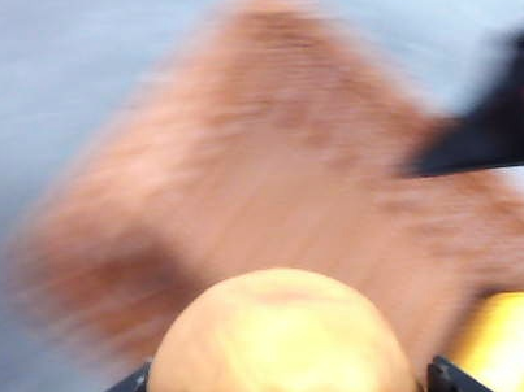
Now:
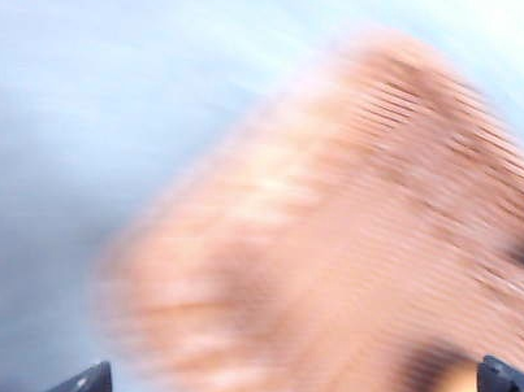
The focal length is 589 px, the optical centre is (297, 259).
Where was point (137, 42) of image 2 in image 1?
[23, 60]
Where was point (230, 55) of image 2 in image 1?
[117, 55]
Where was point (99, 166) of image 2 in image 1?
[5, 185]
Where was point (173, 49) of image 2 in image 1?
[60, 60]
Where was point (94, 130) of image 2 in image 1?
out of view
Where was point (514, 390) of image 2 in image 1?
on the gripper
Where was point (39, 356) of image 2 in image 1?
out of view
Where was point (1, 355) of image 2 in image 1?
out of view
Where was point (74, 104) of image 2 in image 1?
out of view
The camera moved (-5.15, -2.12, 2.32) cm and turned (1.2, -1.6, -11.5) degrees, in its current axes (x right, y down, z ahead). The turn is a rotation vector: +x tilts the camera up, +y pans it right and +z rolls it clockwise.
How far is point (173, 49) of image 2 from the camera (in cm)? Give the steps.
Match in image 1: (60, 60)
Lens distortion: small
Corrected for the turn = (60, 60) rotated by (-1.2, 1.6, 11.5) degrees = (123, 35)
Shift in x = 123 - 173 = -50 px
Pixels from centre = 123 - 297 = -174 px
Depth = (focal length * move right - pixels from centre * move ahead) / shift = (589 * (-5.15) - (-174) * 2.32) / (-50) = (-3033.35 - (-403.68)) / (-50) = -2629.67 / (-50) = 52.6 cm
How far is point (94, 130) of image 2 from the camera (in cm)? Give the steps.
Match in image 1: out of view, so can't triangulate
Depth ≈ 47.7 cm
